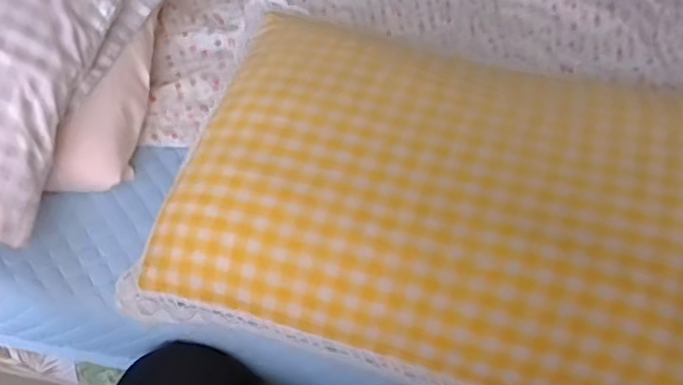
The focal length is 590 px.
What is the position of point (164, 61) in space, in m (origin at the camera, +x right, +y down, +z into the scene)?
(-0.194, -0.140, 0.642)

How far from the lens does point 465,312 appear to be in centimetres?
45.8

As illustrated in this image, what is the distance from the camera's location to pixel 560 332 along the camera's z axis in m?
0.453

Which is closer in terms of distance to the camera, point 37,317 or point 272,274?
point 272,274

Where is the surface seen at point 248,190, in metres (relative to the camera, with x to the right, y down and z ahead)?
(-0.079, 0.000, 0.491)

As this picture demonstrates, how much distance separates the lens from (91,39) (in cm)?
52.2

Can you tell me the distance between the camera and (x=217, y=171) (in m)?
0.508

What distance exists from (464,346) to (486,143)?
185 millimetres

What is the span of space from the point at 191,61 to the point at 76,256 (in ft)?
0.833

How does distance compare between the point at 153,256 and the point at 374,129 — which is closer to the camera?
the point at 153,256

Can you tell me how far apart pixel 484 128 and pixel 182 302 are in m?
0.308

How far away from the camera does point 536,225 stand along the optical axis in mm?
488

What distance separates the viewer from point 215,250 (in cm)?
46.9

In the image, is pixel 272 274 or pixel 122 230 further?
pixel 122 230

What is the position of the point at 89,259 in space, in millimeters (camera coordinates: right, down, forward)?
(-229, 60, 508)

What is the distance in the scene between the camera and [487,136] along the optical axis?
55.3cm

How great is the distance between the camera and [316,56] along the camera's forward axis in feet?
1.976

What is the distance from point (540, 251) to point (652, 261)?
0.272ft

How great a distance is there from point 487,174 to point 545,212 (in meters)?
0.056

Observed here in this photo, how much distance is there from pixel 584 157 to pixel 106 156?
416 mm

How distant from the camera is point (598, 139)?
0.561 meters
